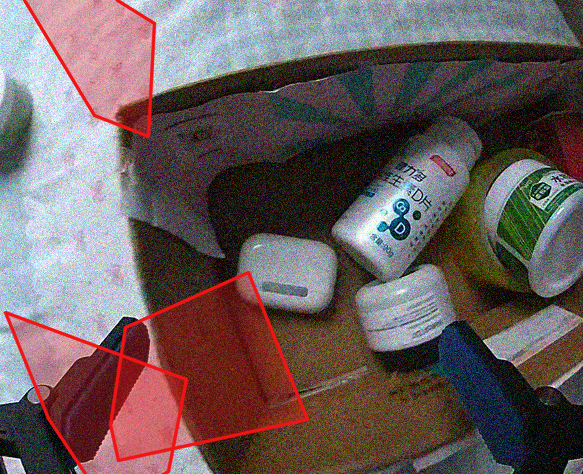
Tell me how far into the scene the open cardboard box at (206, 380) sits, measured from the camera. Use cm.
14.3
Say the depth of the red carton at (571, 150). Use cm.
18.7
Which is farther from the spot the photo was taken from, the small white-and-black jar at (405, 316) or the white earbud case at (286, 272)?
white earbud case
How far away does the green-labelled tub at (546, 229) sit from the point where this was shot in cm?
14.0
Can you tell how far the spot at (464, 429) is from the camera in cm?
11.9
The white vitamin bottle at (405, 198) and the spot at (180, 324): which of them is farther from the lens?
white vitamin bottle at (405, 198)
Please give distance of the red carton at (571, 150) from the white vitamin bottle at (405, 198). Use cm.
15.1
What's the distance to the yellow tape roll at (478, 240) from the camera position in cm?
18.8
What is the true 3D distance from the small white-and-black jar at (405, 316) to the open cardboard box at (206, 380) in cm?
10.3
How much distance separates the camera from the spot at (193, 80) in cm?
22.5
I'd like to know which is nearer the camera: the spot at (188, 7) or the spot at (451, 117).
spot at (451, 117)
